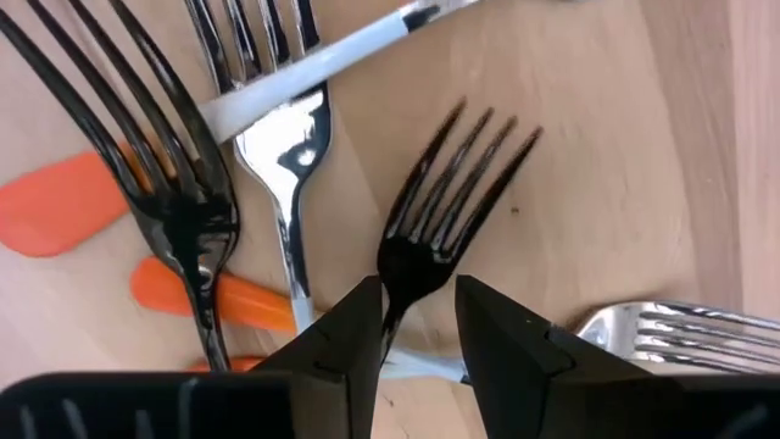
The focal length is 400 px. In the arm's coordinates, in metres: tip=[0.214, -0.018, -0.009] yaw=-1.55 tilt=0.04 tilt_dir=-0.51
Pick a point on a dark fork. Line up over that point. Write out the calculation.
Dark fork: pixel (418, 261)
Spot straight below the gripper: (425, 288)
Offset right in the picture ~ -0.002 m
Offset up in the picture ~ 0.008 m
Picture right, in the arm's axes = (cos(yaw), sin(yaw)) = (cos(-1.55), sin(-1.55)) = (0.021, -1.000)
Picture up, in the arm's axes = (-sin(yaw), cos(yaw)) = (1.000, 0.021)
Move = offset right * picture right + offset up * picture up = -0.002 * (0.021, -1.000) + 0.008 * (1.000, 0.021) = (0.008, 0.002) m
Target = tip + move = (0.214, -0.018) + (0.008, 0.002) = (0.222, -0.016) m
Distance to move = sqrt(0.008**2 + 0.002**2) = 0.008 m
Lined up before moving (within 0.02 m)? 0.008 < 0.02, so yes
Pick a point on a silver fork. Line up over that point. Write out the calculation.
Silver fork: pixel (283, 134)
Spot straight below the gripper: (425, 288)
Offset right in the picture ~ -0.035 m
Offset up in the picture ~ 0.042 m
Picture right, in the arm's axes = (cos(yaw), sin(yaw)) = (cos(-1.55), sin(-1.55)) = (0.021, -1.000)
Picture up, in the arm's axes = (-sin(yaw), cos(yaw)) = (1.000, 0.021)
Move = offset right * picture right + offset up * picture up = -0.035 * (0.021, -1.000) + 0.042 * (1.000, 0.021) = (0.041, 0.036) m
Target = tip + move = (0.214, -0.018) + (0.041, 0.036) = (0.255, 0.018) m
Distance to move = sqrt(0.041**2 + 0.036**2) = 0.055 m
Lined up before moving (within 0.02 m)? 0.055 >= 0.02, so no
